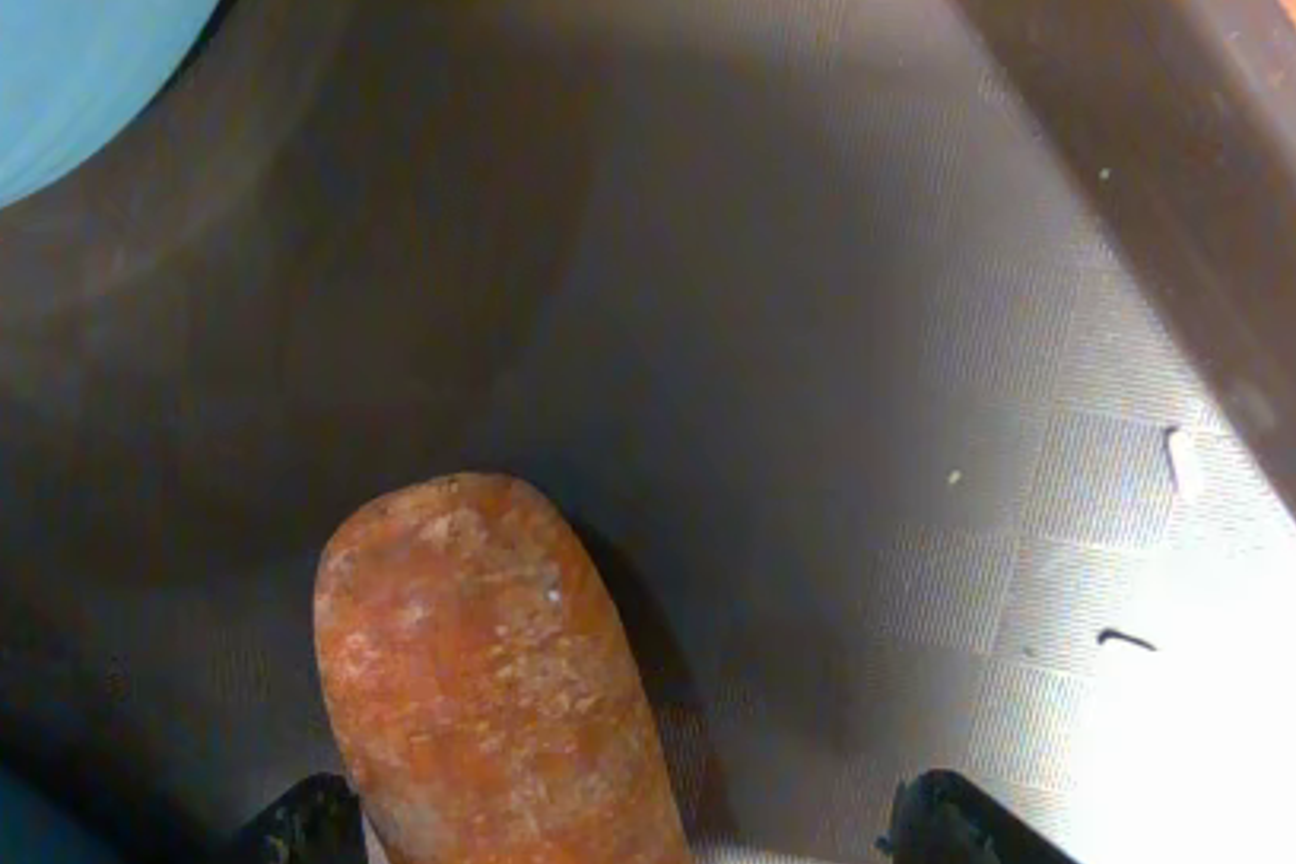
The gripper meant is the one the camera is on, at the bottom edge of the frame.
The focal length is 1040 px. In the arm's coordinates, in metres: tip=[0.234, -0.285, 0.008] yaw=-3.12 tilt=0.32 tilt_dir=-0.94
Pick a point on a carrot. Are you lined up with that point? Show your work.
Carrot: pixel (481, 681)
Where the gripper would land: (611, 828)
Gap right in the image ≈ -0.008 m
Gap up in the image ≈ 0.020 m
Image right, in the arm's axes = (cos(yaw), sin(yaw)) = (cos(-3.12), sin(-3.12)) = (-1.000, -0.022)
Image up, in the arm's axes = (-sin(yaw), cos(yaw)) = (0.022, -1.000)
Move = gap right × image right + gap up × image up = -0.008 × (-1.000, -0.022) + 0.020 × (0.022, -1.000) = (0.008, -0.020) m
Target = tip + move = (0.234, -0.285) + (0.008, -0.020) = (0.242, -0.305) m
Length of the move = √(0.008² + (-0.020)²) = 0.022 m
Lined up (within 0.02 m)? 0.022 ≥ 0.02, so no
